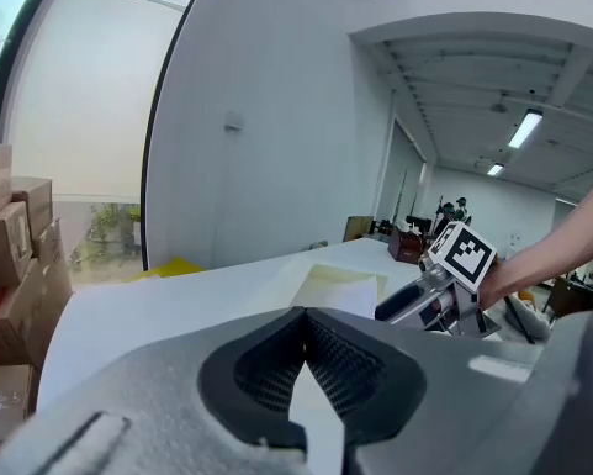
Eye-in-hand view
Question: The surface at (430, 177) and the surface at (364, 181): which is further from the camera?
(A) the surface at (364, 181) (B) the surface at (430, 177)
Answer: (B)

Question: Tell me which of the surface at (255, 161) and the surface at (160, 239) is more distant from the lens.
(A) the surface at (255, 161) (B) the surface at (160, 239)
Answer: (A)

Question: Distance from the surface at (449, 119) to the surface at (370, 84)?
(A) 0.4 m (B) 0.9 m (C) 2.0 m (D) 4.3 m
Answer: (C)

